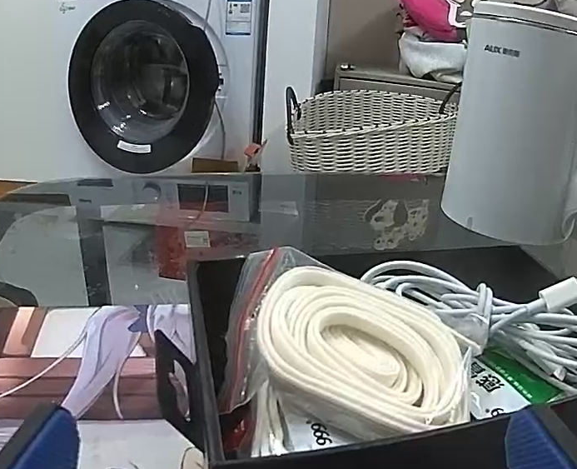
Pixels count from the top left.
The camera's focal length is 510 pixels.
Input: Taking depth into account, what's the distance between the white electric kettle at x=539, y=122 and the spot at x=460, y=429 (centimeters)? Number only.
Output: 37
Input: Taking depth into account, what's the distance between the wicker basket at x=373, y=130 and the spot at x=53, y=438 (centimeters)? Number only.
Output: 105
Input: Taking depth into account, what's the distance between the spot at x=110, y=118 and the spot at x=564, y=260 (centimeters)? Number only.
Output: 127
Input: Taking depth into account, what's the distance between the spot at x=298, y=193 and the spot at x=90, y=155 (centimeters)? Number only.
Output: 118
